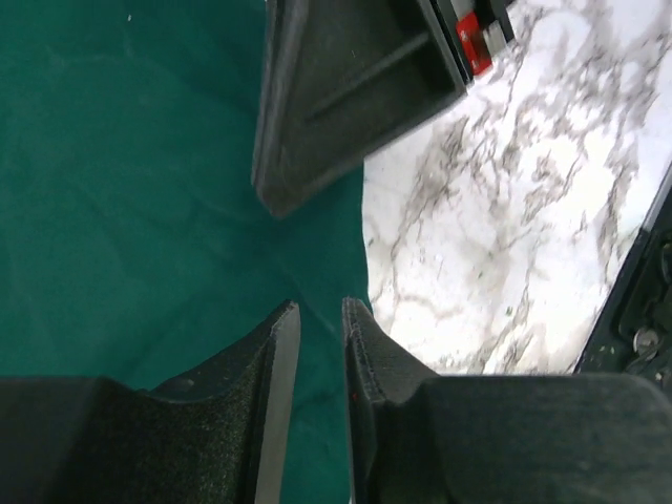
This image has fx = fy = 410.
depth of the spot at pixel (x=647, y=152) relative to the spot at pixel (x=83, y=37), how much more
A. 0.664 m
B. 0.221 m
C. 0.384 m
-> B
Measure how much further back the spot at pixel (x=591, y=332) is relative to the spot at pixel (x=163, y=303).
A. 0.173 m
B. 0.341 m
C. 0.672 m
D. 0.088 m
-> A
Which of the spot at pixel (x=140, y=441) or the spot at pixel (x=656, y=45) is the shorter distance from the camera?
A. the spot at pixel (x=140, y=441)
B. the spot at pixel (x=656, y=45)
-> A
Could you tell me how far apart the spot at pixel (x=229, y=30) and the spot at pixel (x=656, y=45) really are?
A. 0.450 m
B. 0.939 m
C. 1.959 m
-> A
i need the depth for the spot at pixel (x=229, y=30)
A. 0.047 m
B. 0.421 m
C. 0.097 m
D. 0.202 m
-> D
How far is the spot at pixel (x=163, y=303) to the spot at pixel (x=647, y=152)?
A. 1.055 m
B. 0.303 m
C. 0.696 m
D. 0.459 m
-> D
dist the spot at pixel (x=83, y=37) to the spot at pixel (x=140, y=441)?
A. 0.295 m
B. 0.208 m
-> B
